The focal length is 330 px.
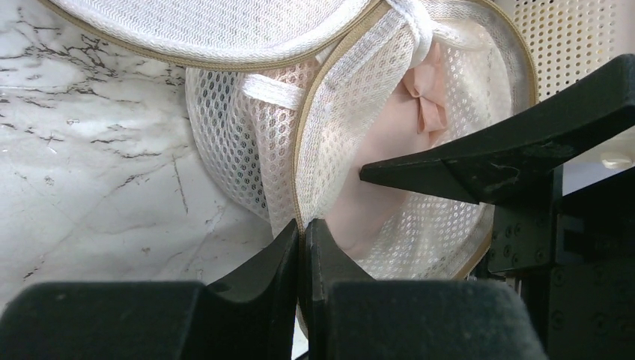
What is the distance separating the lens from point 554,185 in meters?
0.136

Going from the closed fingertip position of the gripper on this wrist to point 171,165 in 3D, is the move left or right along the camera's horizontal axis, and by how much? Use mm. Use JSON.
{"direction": "left", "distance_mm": 71}

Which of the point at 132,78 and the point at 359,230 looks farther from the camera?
the point at 359,230

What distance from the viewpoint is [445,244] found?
19.9 cm

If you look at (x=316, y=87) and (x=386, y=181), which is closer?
(x=316, y=87)

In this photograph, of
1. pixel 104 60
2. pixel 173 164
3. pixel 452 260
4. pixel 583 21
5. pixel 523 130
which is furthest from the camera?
pixel 583 21

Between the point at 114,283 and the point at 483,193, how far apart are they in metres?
0.166

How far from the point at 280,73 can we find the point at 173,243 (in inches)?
4.16

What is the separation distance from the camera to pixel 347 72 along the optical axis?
0.137 metres

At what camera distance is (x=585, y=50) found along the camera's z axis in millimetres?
402

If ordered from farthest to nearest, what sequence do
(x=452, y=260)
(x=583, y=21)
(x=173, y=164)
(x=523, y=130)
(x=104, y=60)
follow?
(x=583, y=21), (x=452, y=260), (x=173, y=164), (x=104, y=60), (x=523, y=130)

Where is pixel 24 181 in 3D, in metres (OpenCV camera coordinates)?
(-0.119, -0.001, 0.129)

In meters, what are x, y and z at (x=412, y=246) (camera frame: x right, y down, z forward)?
(0.057, 0.038, 0.201)

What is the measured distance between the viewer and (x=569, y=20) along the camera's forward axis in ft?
1.364

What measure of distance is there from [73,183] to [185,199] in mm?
50

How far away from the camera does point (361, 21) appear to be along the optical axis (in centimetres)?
13.2

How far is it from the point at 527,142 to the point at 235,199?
5.60 inches

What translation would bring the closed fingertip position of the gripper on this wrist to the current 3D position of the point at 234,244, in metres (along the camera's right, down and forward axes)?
(-0.045, 0.018, 0.048)

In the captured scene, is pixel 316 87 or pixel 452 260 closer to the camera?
pixel 316 87

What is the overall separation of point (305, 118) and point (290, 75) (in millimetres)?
18

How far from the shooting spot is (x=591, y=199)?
12.8 centimetres

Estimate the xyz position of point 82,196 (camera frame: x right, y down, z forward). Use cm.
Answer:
(-10.6, 0.6, 14.3)

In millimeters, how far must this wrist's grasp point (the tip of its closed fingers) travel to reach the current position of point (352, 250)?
49

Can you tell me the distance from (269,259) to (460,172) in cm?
10.2

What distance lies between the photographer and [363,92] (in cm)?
14.5

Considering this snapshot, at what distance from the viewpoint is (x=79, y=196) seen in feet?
0.466

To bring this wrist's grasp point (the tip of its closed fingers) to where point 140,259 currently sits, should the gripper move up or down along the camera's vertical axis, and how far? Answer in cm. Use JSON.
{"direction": "down", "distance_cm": 1.9}
